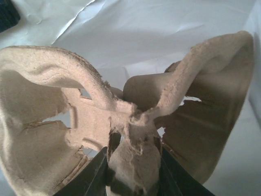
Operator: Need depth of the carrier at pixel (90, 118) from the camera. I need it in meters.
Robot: 0.125 meters.
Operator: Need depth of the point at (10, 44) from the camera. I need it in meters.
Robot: 0.460 meters.
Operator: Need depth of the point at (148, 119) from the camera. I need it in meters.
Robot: 0.076 meters.
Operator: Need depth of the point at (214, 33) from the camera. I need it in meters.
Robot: 0.333 meters.
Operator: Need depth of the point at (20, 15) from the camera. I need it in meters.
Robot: 0.433 meters.
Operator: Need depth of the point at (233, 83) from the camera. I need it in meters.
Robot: 0.120 meters.
